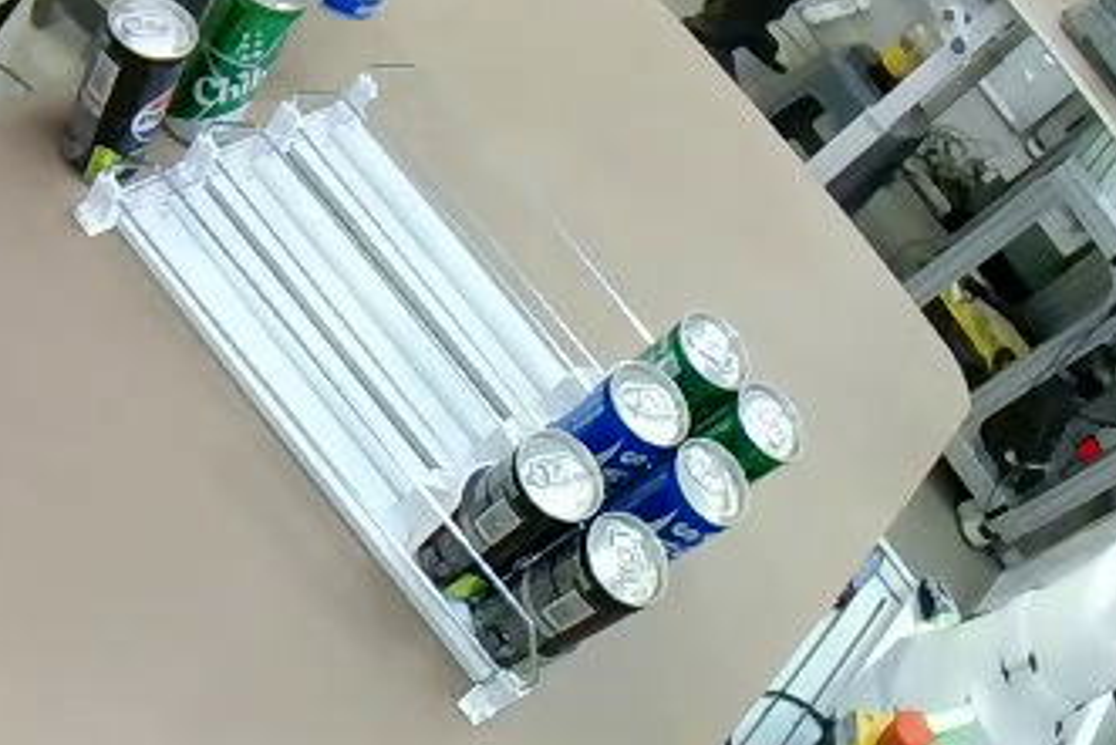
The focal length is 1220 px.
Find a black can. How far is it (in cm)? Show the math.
Pixel: (605, 574)
Edge pixels: (547, 554), (596, 631)
Span in the image = sqrt((596 - 547)^2 + (631 - 554)^2) = 91 px
Real span ≈ 4.8 cm
Distance from the camera = focal length * real span / span in the image = 1220 * 4.8 / 91 = 64.4 cm
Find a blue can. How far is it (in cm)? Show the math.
Pixel: (696, 497)
Edge pixels: (655, 531), (735, 460)
Span in the image = sqrt((735 - 655)^2 + (531 - 460)^2) = 107 px
Real span ≈ 5.9 cm
Distance from the camera = focal length * real span / span in the image = 1220 * 5.9 / 107 = 67.3 cm
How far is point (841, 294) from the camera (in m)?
1.05
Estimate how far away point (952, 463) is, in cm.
251.7
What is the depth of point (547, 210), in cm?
89.2
